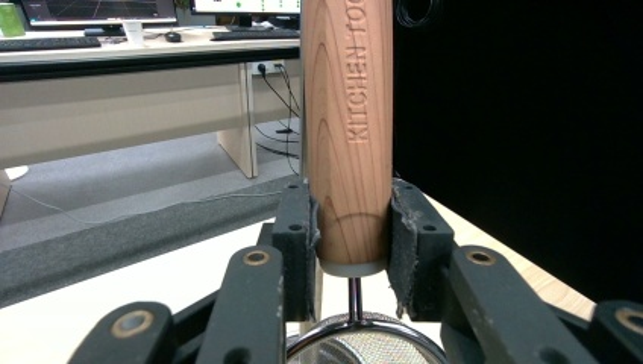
* **real distance the spot at 323,258 to the spot at 270,294:** 4 cm
* **more distant: the spot at 270,294 or the spot at 156,134:** the spot at 156,134
* **camera range to the spot at 278,49:** 144 cm
* **the spot at 337,72 depth from viewpoint:** 9 cm
* **direct distance the spot at 156,134–the spot at 278,49:** 70 cm
